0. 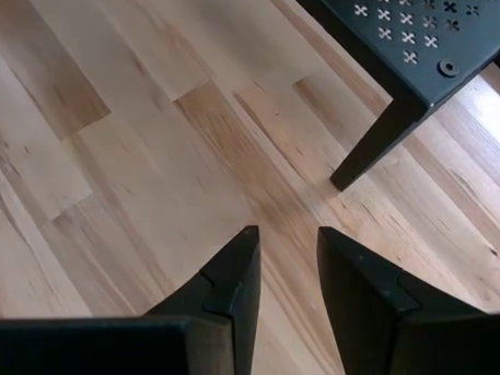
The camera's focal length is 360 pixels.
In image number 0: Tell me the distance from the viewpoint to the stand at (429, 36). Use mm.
166
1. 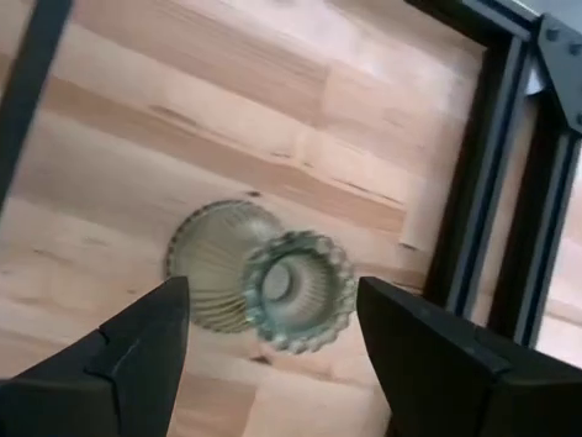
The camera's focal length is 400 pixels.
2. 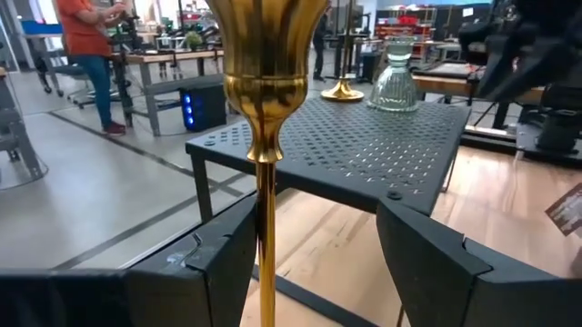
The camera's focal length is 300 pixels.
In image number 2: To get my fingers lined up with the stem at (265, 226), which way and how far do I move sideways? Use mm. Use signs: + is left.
+19
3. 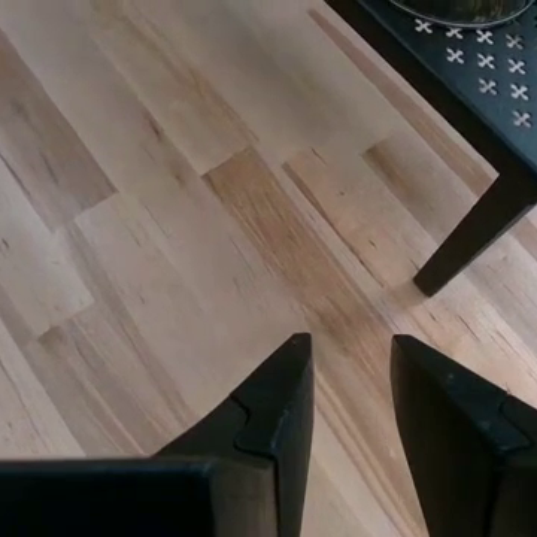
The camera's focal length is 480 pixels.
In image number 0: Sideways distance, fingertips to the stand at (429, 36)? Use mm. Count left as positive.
-68
